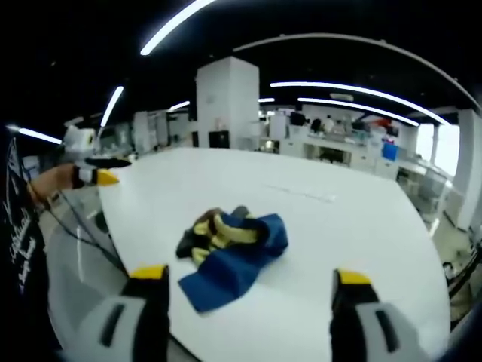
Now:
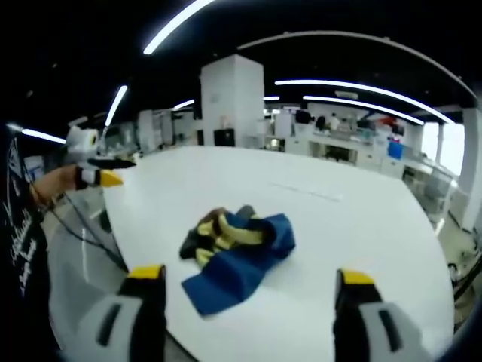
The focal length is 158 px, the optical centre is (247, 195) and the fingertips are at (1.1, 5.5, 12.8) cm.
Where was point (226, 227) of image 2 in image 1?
[221, 227]
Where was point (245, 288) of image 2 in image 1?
[240, 285]
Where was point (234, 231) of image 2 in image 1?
[229, 231]
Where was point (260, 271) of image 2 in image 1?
[255, 268]
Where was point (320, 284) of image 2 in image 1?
[314, 282]
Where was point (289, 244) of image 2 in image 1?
[282, 243]
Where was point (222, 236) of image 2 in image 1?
[217, 235]
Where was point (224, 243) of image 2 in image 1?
[220, 242]
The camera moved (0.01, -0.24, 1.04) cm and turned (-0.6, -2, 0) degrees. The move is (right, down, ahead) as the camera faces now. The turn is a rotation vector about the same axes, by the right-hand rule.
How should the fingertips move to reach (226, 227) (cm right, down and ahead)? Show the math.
In image 1: (221, 227)
Lens distortion: small
With the camera's turn undone = (221, 227) rotated by (0.6, 2, 0) degrees = (227, 225)
Disparity in y = 225 − 227 = -2 px, too small to triangulate
Depth by eye ≈ 27.5 cm
Right of the camera = (x − centre x) × depth / focal length = (226 − 247) × 27.5 / 158 = -3.7 cm
Down from the camera = (y − centre y) × depth / focal length = (227 − 195) × 27.5 / 158 = 5.6 cm
From the fingertips = (right, down, depth) − fingertips = (-3.7, 5.6, 27.5) − (1.1, 5.5, 12.8) = (-4.8, 0.1, 14.7) cm
Would the fingertips close on that exact spot? no
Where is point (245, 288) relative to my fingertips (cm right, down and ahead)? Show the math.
In image 1: (240, 285)
Lens distortion: too large to triangulate
Depth by eye ≈ 22.6 cm
Right of the camera ≈ -0.4 cm
Down from the camera ≈ 15.1 cm
From the fingertips = (right, down, depth) − fingertips = (-0.4, 15.1, 22.6) − (1.1, 5.5, 12.8) = (-1.5, 9.6, 9.8) cm
Would the fingertips close on that exact spot? no
